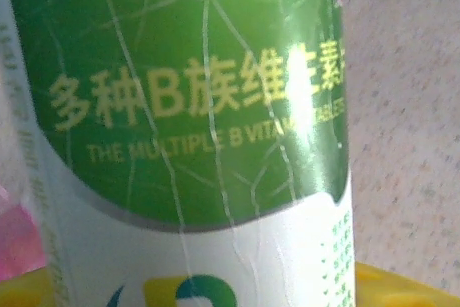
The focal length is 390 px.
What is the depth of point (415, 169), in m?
0.230
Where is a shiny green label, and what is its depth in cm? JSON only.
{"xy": [181, 38], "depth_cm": 4.0}
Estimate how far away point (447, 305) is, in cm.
6.7
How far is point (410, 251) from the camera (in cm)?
20.3
